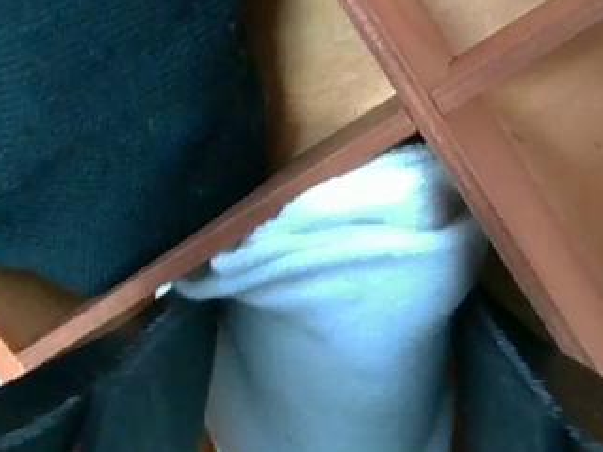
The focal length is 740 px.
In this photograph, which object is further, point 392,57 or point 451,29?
point 451,29

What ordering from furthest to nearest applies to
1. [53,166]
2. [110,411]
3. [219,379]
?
[219,379]
[53,166]
[110,411]

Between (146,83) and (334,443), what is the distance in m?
0.07

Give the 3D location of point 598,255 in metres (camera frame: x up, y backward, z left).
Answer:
(-0.006, -0.144, -0.060)

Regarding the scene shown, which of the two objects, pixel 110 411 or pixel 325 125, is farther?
pixel 325 125

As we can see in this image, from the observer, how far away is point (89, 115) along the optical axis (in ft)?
0.37

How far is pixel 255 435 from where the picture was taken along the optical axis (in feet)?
0.45

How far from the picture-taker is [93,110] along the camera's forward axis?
112 mm

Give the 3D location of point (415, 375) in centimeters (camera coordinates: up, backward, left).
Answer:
(-2.5, -12.4, -1.9)

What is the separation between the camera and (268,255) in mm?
113

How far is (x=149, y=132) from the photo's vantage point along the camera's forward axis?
118 millimetres

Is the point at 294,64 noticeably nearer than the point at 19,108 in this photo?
No

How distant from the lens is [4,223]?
123 mm

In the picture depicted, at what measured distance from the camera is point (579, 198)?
0.14 meters

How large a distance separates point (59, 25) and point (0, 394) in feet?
0.16

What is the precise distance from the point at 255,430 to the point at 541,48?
85 millimetres

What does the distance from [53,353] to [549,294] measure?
0.270 ft

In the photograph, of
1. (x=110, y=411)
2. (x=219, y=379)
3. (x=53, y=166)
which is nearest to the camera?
(x=110, y=411)

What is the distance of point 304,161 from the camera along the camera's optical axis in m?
0.13

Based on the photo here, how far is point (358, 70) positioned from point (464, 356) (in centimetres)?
5.9

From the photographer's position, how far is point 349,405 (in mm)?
125

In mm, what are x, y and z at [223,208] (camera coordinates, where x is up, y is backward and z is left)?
(3, -135, 14)
